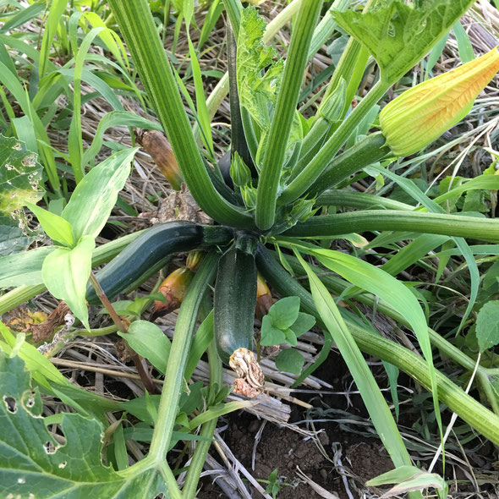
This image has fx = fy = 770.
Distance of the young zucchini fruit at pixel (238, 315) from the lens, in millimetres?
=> About 730 millimetres.
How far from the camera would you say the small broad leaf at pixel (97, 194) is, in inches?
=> About 25 inches.
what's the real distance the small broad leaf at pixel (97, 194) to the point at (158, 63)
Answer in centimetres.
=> About 12 centimetres.
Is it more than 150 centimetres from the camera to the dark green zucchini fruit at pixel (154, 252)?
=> No.
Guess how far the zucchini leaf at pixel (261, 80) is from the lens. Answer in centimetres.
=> About 69 centimetres.
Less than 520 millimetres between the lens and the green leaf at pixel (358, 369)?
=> No.
